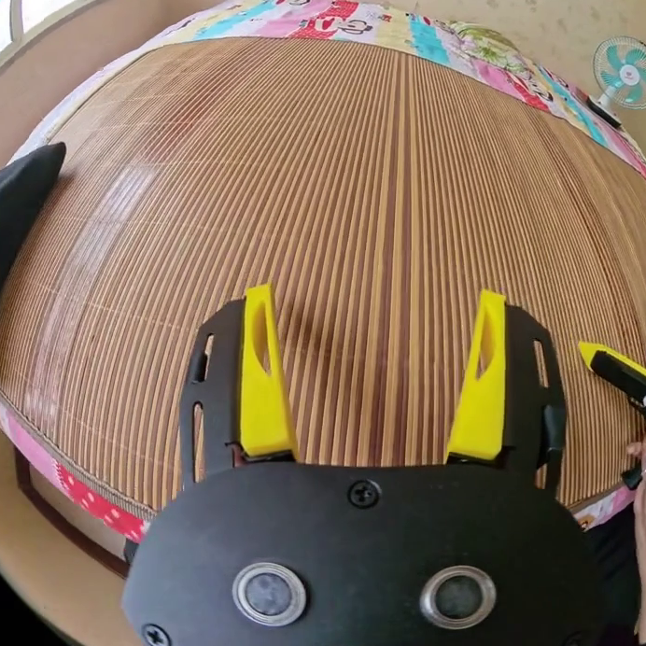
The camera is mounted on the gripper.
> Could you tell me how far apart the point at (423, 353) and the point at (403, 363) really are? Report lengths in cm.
1.7 centimetres
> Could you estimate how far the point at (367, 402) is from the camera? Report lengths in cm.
17.0 centimetres
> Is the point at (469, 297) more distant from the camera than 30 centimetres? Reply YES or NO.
NO
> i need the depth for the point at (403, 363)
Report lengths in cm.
17.6 centimetres
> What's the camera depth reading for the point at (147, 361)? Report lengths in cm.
17.5 centimetres
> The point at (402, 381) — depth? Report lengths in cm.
17.3 centimetres
